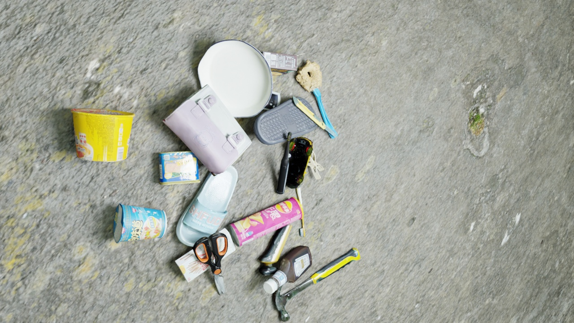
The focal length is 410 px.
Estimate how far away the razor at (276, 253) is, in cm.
121.4
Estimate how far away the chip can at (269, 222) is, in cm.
118.2
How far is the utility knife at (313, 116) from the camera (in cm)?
122.0
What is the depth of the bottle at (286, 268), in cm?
119.3
